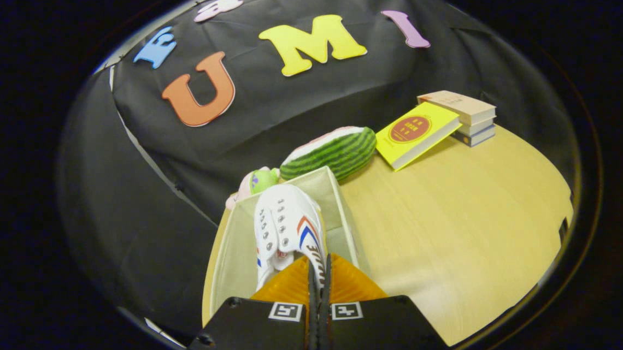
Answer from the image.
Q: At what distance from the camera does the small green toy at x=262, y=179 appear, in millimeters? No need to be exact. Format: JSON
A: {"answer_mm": 492}
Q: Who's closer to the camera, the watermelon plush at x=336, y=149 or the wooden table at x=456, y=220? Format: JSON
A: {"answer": "wooden table"}
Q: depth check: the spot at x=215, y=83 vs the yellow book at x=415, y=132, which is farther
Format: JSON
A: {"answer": "spot at x=215, y=83"}
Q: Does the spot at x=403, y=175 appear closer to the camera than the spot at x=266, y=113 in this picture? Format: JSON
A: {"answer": true}
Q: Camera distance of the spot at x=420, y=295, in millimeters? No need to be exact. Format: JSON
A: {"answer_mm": 169}
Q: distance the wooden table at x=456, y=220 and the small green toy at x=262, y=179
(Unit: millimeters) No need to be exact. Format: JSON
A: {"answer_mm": 502}
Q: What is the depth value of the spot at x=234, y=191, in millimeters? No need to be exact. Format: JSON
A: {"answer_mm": 795}
